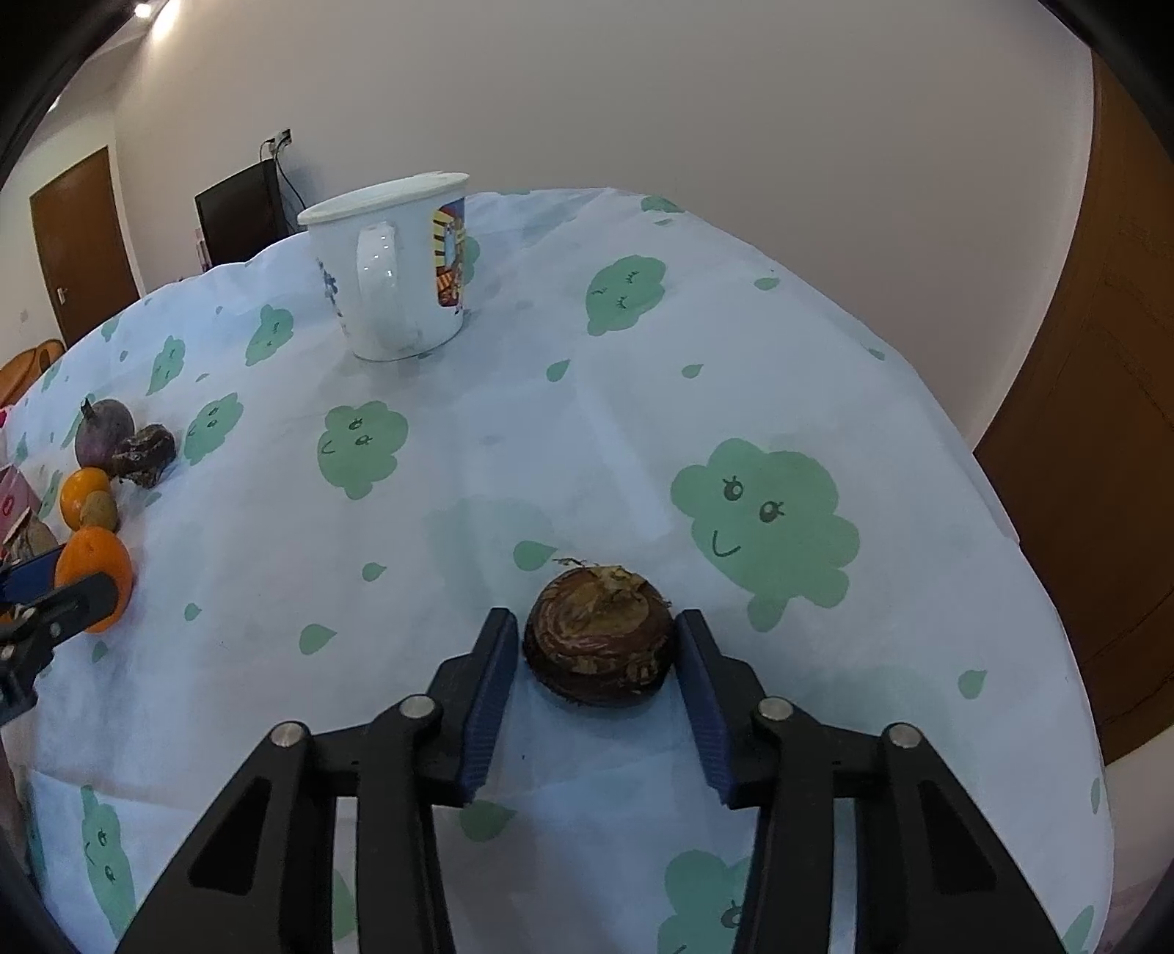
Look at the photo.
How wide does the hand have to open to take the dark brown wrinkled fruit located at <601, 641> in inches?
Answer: about 1.4 inches
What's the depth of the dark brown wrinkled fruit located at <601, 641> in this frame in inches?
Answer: about 4.0 inches
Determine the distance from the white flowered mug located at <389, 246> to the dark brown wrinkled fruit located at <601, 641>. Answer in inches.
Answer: about 7.2 inches
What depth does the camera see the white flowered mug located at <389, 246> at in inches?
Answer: about 6.3 inches
